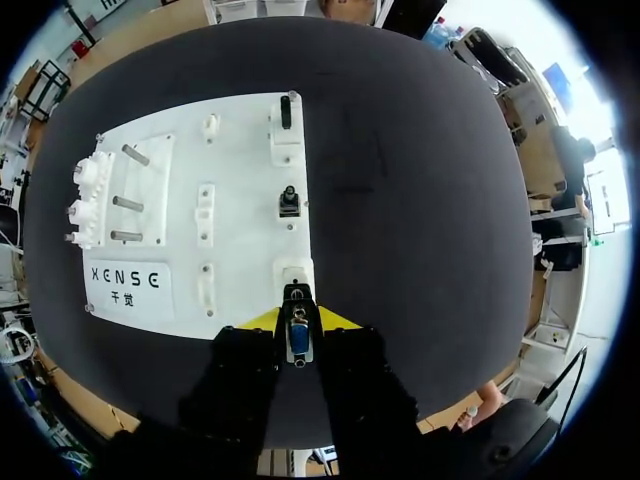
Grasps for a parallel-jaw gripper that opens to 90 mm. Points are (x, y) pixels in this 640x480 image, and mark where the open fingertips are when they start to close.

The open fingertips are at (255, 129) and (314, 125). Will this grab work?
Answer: Yes

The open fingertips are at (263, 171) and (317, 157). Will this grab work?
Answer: No

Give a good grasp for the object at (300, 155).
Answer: [[262, 127], [307, 120]]

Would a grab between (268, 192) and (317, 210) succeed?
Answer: Yes

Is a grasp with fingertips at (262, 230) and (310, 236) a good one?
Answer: No

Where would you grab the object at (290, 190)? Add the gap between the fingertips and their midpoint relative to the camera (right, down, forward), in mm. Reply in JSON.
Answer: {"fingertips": [[266, 206], [312, 206]], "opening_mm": 40, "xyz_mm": [-16, -23, 181]}

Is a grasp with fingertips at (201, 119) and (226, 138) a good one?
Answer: Yes

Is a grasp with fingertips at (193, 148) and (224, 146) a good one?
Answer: No

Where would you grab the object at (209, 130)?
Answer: [[197, 129], [228, 126]]

